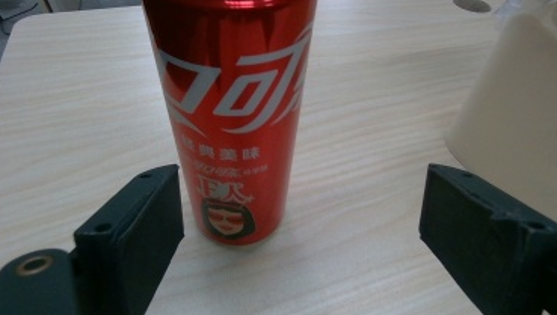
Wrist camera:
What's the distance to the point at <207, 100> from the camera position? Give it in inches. 4.2 in
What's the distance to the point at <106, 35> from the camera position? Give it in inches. 13.1 in
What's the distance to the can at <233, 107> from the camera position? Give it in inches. 4.3 in
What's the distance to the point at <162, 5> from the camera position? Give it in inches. 3.5 in
